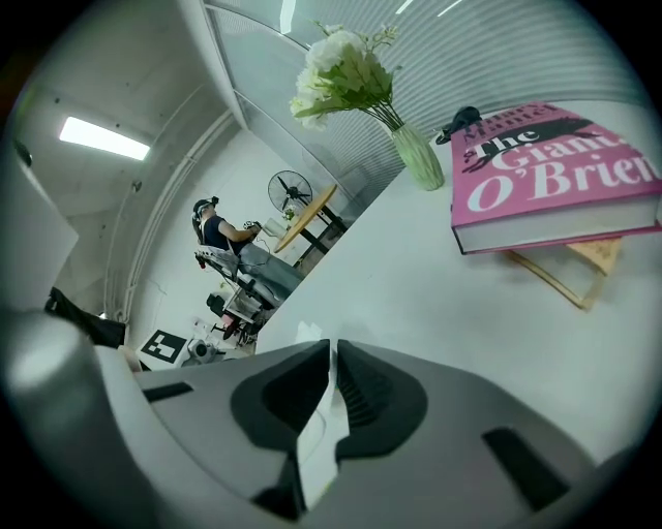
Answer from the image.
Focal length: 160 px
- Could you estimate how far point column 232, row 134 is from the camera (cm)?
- 208.8 centimeters
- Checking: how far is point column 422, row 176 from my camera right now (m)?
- 0.232 meters
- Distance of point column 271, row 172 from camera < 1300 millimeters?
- No
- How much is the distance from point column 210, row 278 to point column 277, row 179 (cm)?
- 232.6 centimeters
